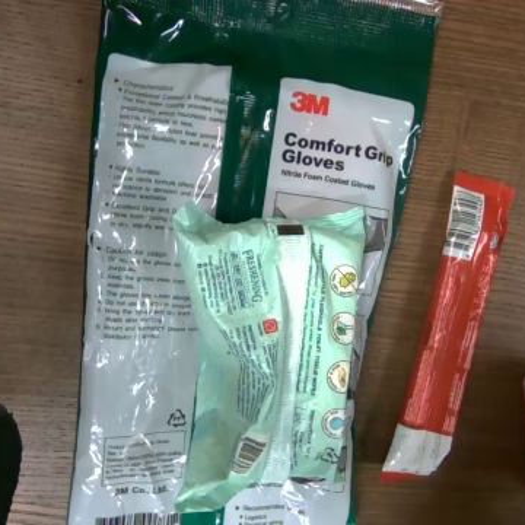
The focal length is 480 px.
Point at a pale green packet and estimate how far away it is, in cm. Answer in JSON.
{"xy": [269, 267], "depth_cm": 18.0}
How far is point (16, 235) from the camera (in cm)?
20.5
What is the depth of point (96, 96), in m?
0.188
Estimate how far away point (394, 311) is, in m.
0.230
